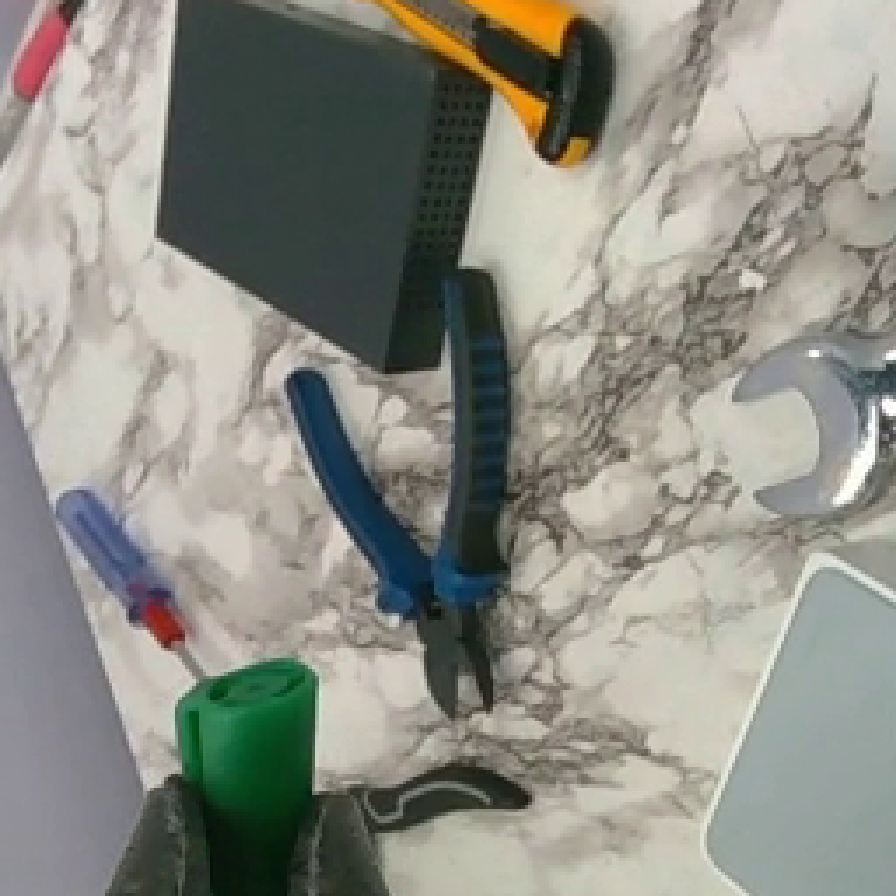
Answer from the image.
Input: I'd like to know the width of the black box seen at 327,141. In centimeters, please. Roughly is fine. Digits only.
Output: 10
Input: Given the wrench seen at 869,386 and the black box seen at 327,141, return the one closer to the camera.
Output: wrench
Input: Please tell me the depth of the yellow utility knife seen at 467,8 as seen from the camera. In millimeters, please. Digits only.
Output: 417
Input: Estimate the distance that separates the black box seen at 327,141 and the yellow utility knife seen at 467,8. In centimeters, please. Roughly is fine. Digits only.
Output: 7
